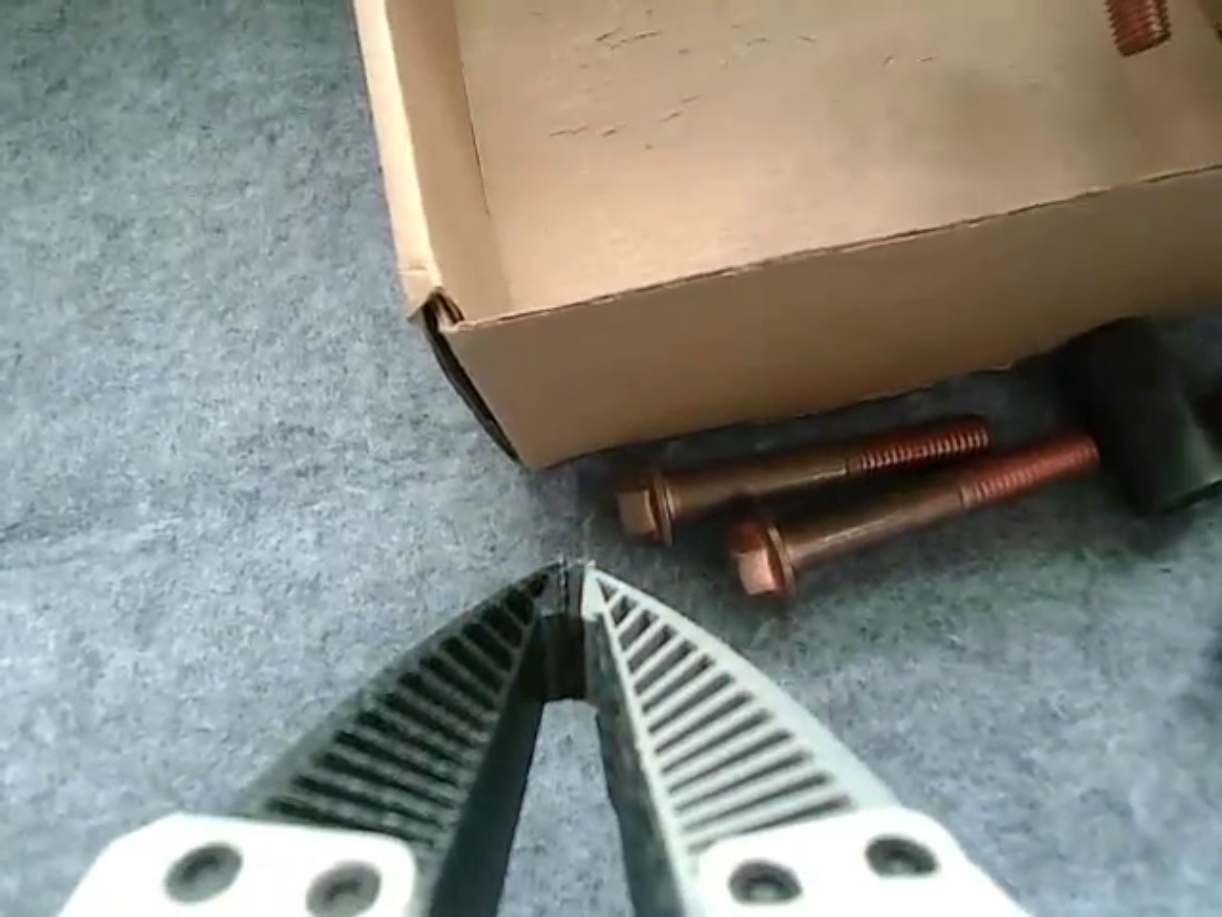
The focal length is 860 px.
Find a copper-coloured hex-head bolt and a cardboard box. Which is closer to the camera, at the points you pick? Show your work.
Copper-coloured hex-head bolt: at (655, 497), depth ≈ 14.7 cm
Cardboard box: at (680, 214), depth ≈ 17.7 cm
Comparison: 14.7 < 17.7
Answer: copper-coloured hex-head bolt
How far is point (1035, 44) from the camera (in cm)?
18.1
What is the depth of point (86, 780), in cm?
15.3
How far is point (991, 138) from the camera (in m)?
0.176
